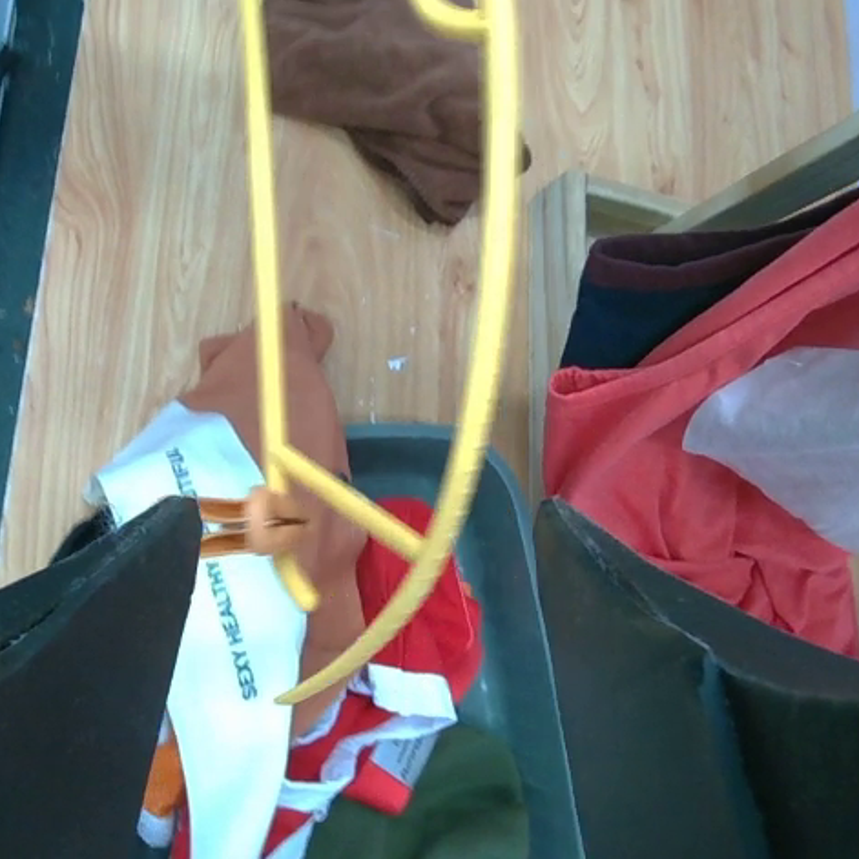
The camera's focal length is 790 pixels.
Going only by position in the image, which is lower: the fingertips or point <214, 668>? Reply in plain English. Point <214, 668> is lower in the image.
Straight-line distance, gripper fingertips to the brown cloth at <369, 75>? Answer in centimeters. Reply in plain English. My estimate: 44.1 centimeters.
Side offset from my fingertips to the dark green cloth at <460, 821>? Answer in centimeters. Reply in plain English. It comes to 4.2 centimeters to the right.
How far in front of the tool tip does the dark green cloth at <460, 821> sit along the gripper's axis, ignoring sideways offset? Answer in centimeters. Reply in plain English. 3.0 centimeters or so.
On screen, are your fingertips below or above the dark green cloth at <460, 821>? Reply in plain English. The fingertips appear above the dark green cloth at <460, 821> in the picture.
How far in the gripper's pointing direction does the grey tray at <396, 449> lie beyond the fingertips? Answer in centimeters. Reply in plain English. Approx. 20.8 centimeters.
